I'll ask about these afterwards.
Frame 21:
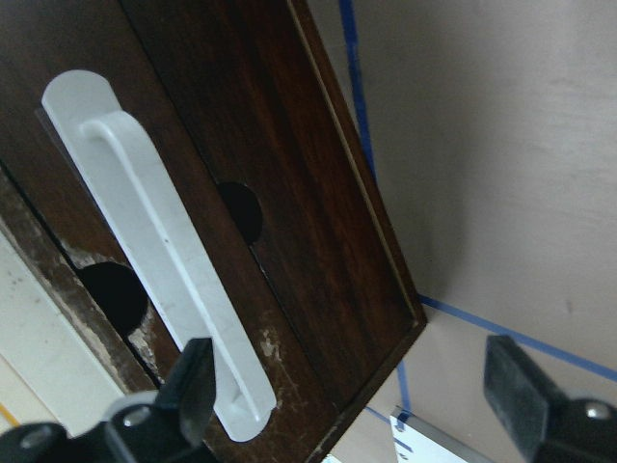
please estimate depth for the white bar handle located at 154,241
about 19.5 cm
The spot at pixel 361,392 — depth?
about 31.6 cm
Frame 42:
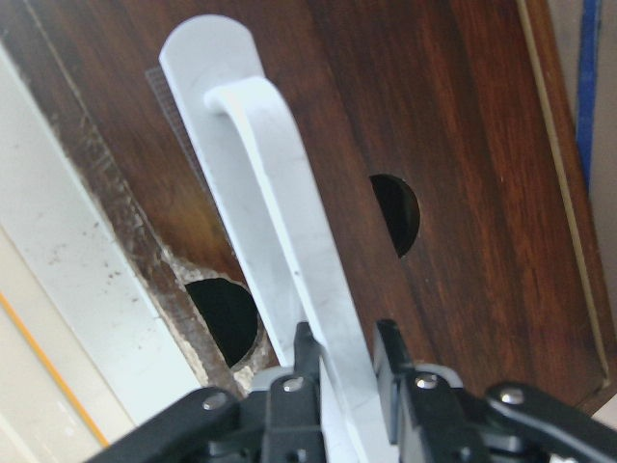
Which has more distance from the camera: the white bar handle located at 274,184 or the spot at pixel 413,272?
the spot at pixel 413,272
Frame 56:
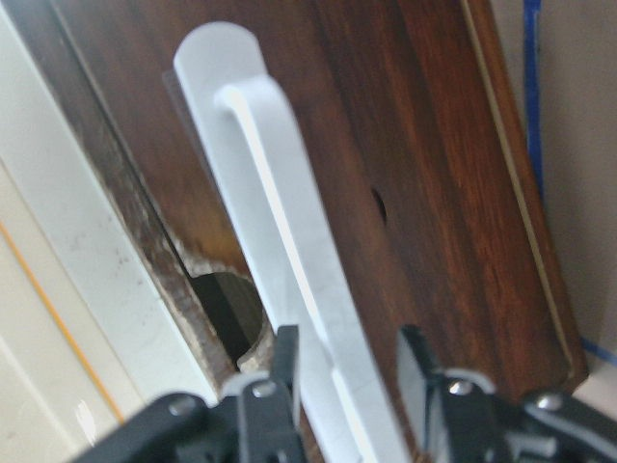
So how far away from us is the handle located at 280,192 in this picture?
about 15.6 cm
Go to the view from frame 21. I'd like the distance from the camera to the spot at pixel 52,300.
about 19.2 cm
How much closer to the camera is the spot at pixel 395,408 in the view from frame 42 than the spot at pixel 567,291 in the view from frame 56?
15.3 cm
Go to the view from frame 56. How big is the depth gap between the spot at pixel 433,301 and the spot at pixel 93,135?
about 6.8 cm
